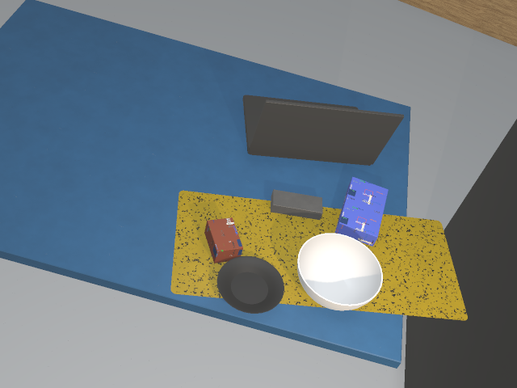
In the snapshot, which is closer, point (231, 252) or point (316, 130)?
point (231, 252)

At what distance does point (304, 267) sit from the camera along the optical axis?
1.41 meters

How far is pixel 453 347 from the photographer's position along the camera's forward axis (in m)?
1.90

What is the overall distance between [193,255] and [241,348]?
3.010ft

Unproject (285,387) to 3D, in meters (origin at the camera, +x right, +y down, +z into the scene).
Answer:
(0.092, 0.657, 2.158)

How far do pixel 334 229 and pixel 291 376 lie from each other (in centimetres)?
84.9

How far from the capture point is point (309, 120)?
1535 millimetres

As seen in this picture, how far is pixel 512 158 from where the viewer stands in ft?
6.09

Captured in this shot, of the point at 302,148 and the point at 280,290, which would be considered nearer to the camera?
the point at 280,290

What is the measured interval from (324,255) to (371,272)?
4.42 inches

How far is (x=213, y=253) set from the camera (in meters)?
1.40

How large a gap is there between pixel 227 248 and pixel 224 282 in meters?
0.07

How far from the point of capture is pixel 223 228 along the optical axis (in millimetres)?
1415

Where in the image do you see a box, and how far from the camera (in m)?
[296,204], 1.531 m

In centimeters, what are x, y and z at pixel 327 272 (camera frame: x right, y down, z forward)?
(15.7, 17.9, 144.2)

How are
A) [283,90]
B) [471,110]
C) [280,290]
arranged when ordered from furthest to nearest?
[471,110], [283,90], [280,290]

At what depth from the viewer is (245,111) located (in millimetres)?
1753

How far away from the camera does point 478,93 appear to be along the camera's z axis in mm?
3595
